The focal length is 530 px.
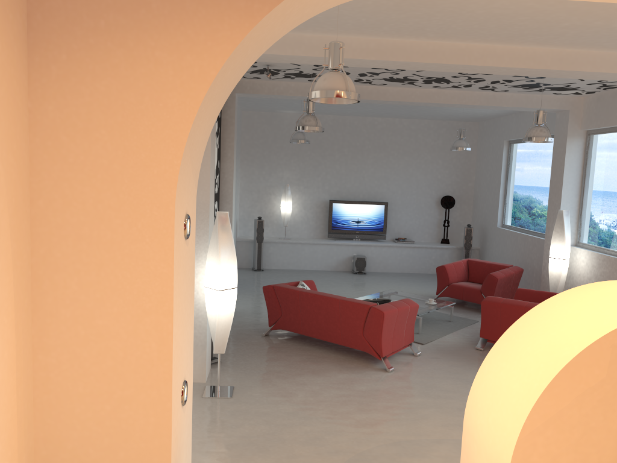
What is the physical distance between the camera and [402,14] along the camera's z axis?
436 cm

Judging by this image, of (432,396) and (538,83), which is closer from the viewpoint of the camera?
(432,396)

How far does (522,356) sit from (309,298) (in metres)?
4.27

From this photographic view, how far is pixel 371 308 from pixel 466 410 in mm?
3382

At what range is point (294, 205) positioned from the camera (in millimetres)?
12434

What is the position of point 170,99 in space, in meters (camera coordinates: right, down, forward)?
(-0.48, -0.46, 1.86)

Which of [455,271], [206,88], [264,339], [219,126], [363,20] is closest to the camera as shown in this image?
[206,88]

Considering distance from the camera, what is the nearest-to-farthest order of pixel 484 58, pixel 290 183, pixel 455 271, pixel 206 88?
1. pixel 206 88
2. pixel 484 58
3. pixel 455 271
4. pixel 290 183

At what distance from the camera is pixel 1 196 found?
167 centimetres

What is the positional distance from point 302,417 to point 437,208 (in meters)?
8.71

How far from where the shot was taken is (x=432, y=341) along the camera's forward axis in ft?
23.5

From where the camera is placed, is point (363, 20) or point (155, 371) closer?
point (155, 371)

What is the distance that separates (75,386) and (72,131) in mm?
921

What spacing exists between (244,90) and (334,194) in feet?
16.3

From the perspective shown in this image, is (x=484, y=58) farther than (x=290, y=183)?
No

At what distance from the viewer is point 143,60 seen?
72.3 inches

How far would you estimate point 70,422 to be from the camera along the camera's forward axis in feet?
6.45

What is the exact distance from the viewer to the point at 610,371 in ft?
6.77

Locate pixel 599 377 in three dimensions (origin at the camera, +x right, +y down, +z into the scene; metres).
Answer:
(1.12, 0.56, 2.07)

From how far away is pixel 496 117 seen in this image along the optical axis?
11408 mm

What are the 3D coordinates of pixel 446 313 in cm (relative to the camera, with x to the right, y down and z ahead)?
(224, 133, 866)

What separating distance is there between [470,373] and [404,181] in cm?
705

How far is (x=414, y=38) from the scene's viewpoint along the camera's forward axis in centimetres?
513
